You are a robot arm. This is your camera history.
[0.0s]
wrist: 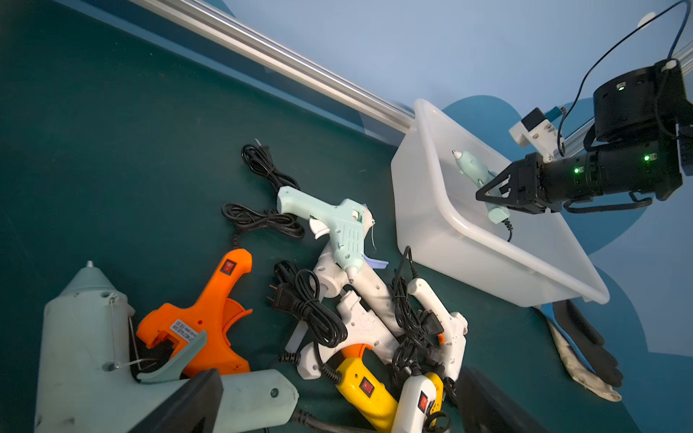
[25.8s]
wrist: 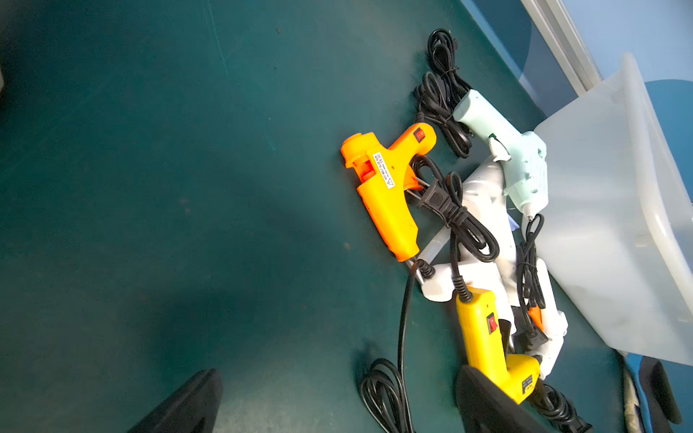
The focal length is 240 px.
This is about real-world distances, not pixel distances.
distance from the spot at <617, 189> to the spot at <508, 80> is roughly 24.2 centimeters
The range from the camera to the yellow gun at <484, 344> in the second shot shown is 19.0 centimeters.
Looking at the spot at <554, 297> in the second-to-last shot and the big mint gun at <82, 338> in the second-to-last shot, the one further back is the spot at <554, 297> in the second-to-last shot.
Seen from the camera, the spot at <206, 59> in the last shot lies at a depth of 15.1 centimeters.
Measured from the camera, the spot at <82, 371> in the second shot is 10.1 centimeters away.
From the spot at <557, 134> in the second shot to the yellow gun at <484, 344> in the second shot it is 32.4 centimeters.
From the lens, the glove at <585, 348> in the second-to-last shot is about 46.1 centimeters away.
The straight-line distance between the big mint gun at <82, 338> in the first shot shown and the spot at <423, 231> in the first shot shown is 33.0 centimeters.
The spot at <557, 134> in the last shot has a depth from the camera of 34.3 centimeters.
